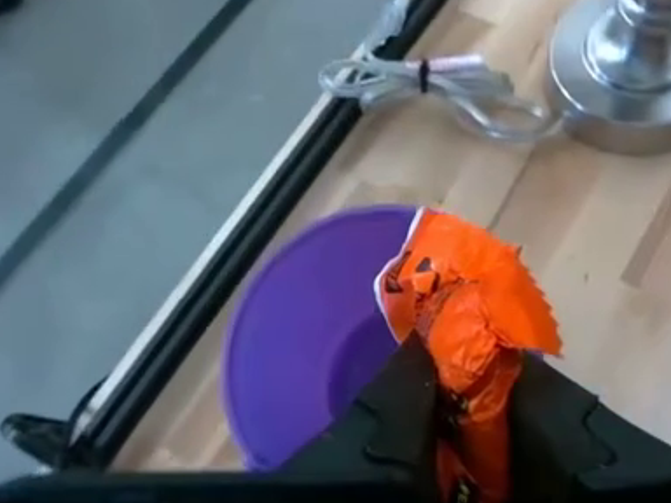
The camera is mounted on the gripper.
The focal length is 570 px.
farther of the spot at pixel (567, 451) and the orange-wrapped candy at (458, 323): The orange-wrapped candy at (458, 323)
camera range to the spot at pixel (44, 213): 1.7 meters
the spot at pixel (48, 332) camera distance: 1.6 meters
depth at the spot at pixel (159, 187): 1.6 meters
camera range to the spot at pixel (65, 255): 1.6 meters
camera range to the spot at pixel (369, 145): 0.4 meters
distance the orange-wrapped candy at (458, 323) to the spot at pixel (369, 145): 0.4 meters
